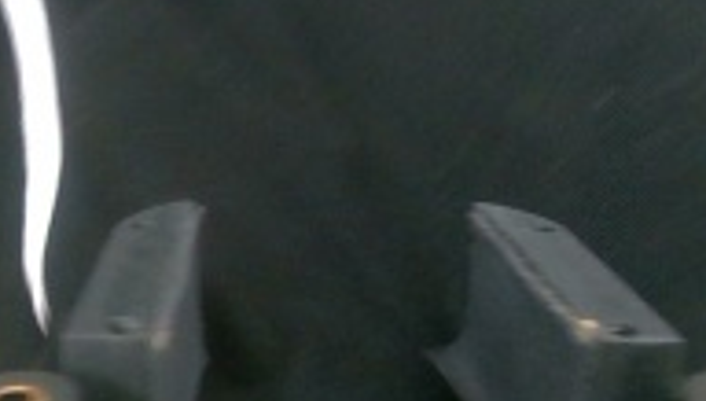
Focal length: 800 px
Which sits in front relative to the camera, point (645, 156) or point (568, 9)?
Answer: point (645, 156)
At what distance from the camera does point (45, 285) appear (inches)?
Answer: ~4.9 inches
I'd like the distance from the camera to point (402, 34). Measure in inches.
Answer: ~6.4 inches
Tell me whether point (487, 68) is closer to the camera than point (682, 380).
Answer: nope
